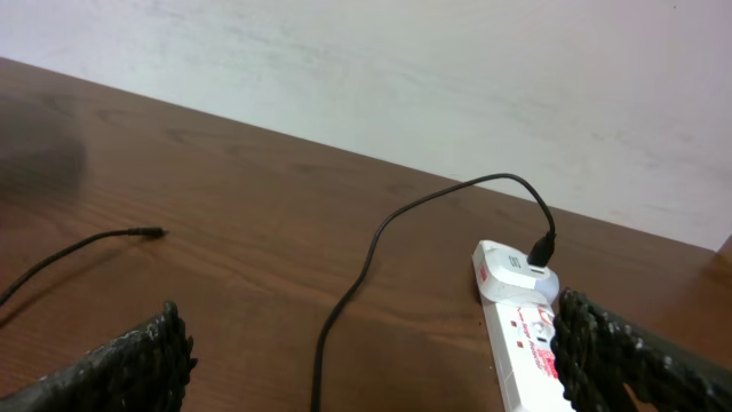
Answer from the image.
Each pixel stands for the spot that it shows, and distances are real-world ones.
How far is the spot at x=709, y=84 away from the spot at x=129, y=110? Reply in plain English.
The actual distance between the spot at x=709, y=84 and the spot at x=129, y=110 is close to 84.5 centimeters.
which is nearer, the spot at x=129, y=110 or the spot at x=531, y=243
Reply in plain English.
Between the spot at x=531, y=243 and the spot at x=129, y=110, the nearer to the camera turns out to be the spot at x=531, y=243.
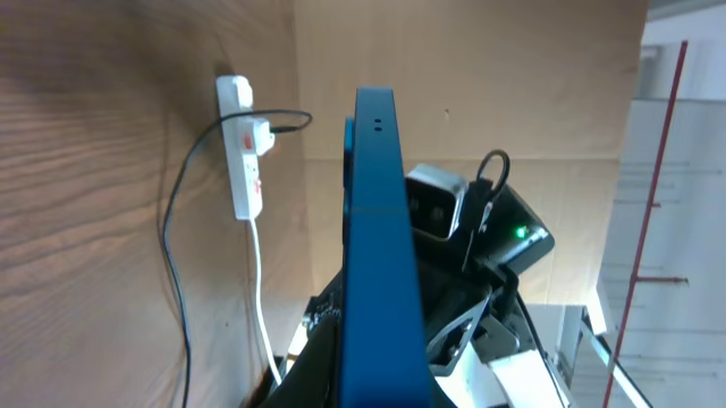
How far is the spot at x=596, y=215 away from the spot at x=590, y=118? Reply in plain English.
The actual distance between the spot at x=596, y=215 and the spot at x=590, y=118 is close to 24.1 centimeters.
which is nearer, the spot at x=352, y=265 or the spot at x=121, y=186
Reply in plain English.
Between the spot at x=121, y=186 and the spot at x=352, y=265, the nearer to the camera turns out to be the spot at x=352, y=265.
